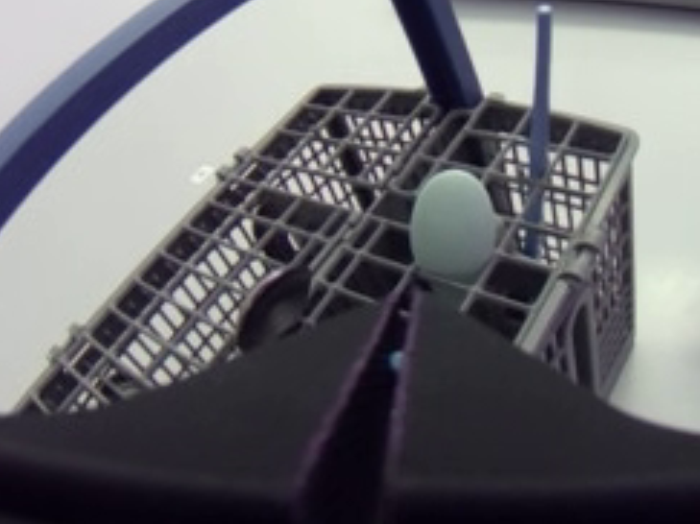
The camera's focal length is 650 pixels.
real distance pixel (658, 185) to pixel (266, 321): 25.0 cm.
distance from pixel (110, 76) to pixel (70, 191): 46.6 cm.
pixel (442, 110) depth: 23.8 cm.
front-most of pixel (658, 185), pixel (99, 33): Pixel (658, 185).
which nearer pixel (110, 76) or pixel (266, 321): Pixel (110, 76).
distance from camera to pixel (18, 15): 58.9 cm.
